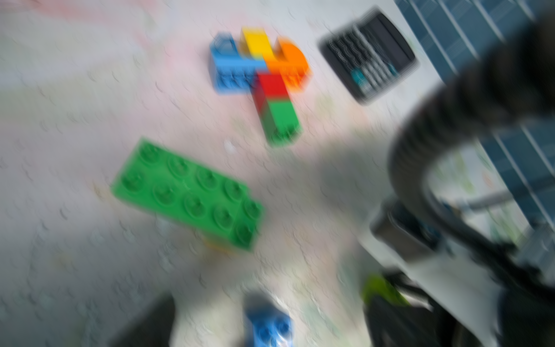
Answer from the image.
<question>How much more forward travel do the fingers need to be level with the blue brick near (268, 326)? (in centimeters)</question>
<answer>2.7</answer>
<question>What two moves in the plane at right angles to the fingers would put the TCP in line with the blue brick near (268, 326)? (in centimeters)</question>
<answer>left: 0.2 / down: 7.1</answer>
